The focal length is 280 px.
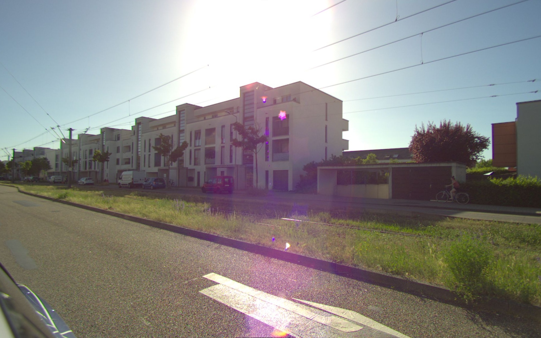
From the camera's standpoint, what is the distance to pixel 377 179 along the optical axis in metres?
33.9

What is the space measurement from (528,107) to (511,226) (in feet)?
50.3

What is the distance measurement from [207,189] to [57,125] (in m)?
19.8

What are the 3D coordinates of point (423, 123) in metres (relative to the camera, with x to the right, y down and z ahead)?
(15.24, -4.20, 27.19)

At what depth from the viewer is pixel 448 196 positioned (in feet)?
57.3

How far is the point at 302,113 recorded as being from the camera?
3264cm

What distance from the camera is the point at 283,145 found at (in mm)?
33738

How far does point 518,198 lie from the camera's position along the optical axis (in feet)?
51.9

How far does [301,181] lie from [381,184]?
512 inches

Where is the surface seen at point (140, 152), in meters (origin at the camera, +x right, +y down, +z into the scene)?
(-24.88, -2.96, 55.41)

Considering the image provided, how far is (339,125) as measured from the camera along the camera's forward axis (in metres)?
39.7

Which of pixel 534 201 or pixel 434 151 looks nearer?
pixel 534 201

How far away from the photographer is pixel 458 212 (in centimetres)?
1250

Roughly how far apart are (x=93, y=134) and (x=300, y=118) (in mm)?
70853

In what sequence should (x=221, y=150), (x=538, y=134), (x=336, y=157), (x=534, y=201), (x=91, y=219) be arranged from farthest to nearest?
(x=221, y=150)
(x=336, y=157)
(x=538, y=134)
(x=534, y=201)
(x=91, y=219)

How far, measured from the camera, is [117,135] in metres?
67.0

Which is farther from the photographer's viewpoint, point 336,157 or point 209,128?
point 209,128

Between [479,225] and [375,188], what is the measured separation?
2587 centimetres

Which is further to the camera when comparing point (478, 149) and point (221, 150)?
point (221, 150)

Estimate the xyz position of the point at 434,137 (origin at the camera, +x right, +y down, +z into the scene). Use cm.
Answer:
(1553, -271, 2588)

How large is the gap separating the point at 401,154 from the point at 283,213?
68.2 metres

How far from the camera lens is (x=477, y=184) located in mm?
17189

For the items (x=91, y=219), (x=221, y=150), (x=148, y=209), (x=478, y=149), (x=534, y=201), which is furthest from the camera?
(x=221, y=150)
